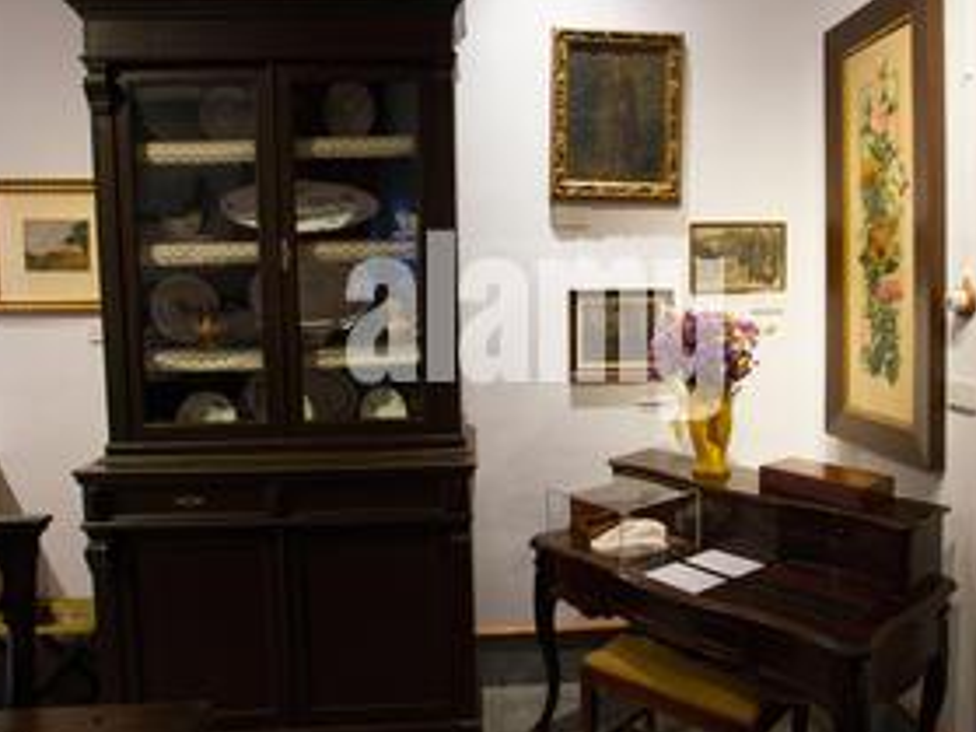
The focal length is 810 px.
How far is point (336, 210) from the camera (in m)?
2.516
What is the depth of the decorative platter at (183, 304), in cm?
252.1
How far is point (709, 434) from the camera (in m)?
2.508
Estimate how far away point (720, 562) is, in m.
2.275
